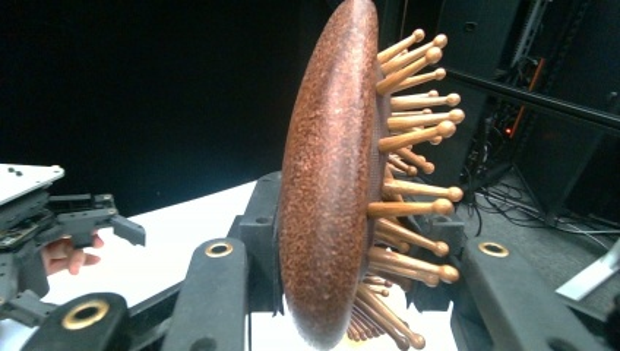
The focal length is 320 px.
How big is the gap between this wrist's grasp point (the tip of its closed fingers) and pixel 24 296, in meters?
0.281

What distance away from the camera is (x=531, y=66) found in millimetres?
1693

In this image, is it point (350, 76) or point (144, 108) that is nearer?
point (350, 76)

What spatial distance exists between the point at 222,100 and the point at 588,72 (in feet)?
5.103

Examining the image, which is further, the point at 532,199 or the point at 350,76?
the point at 532,199

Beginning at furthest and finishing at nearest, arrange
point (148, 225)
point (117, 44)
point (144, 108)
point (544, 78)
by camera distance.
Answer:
point (544, 78) → point (144, 108) → point (117, 44) → point (148, 225)

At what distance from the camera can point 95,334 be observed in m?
0.049

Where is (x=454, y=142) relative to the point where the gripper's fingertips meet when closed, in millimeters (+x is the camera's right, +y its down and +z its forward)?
(705, -168, 1453)

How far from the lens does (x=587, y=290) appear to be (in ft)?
4.114

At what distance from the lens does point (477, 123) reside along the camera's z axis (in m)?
1.477

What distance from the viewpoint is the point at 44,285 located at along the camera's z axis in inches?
11.25

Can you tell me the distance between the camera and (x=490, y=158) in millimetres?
1866

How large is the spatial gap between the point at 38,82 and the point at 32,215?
1.618ft

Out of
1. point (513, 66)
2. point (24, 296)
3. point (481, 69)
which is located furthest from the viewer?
point (513, 66)

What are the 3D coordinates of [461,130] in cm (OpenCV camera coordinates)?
(73.3, -21.4, 152.8)

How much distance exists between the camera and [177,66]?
762mm

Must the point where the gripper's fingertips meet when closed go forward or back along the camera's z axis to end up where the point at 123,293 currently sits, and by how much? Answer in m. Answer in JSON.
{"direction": "forward", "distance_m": 0.293}

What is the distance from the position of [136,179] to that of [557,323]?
914 mm

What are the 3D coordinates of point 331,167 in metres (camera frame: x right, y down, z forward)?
(0.004, -0.001, 0.060)

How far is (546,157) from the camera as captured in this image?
1.599 m

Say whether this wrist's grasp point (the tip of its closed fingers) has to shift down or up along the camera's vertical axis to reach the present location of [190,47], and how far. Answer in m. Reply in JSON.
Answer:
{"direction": "up", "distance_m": 0.312}

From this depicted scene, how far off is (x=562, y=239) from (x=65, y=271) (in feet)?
6.453

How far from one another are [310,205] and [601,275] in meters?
1.807

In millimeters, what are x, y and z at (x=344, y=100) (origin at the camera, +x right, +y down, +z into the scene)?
(7, -15, 63)

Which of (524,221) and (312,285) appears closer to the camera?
(312,285)

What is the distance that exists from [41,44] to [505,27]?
1.474m

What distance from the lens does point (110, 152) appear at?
760 mm
